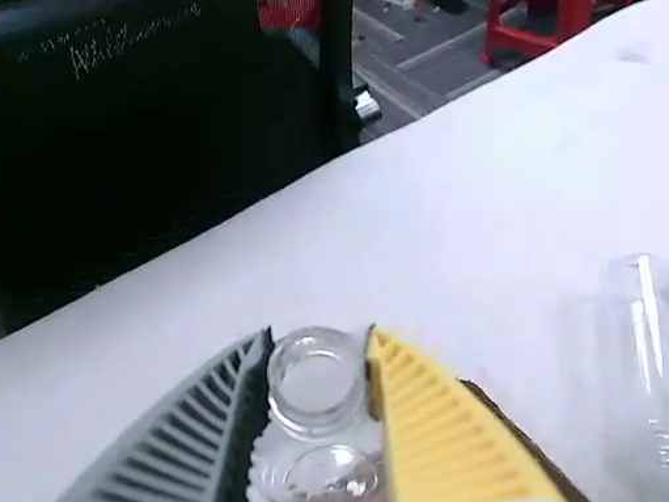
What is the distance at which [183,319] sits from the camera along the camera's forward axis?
0.392 metres

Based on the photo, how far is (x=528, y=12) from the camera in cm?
150.5

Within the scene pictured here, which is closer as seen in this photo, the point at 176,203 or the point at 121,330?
the point at 121,330

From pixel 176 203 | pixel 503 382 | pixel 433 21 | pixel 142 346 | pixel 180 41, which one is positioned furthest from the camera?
pixel 433 21

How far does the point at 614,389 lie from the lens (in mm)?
314

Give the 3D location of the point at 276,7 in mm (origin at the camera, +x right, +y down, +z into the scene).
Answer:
(-49, -206, 494)

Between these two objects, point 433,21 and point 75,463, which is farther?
point 433,21

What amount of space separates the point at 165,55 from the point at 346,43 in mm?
199

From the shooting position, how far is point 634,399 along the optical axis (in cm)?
30.9

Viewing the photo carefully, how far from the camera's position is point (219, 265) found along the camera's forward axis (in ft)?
1.367

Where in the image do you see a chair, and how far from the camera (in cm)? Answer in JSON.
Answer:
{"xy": [144, 113], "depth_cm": 49.8}

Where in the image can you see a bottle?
(316, 392)

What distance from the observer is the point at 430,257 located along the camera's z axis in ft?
1.276

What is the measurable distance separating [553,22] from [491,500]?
1582 millimetres

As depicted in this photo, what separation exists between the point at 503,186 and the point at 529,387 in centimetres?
15.1

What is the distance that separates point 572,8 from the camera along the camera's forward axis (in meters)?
1.290

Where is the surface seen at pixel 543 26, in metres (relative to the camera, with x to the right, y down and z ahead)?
(0.521, -0.557, 1.466)

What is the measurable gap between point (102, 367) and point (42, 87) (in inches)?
8.22

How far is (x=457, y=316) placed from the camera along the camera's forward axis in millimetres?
358
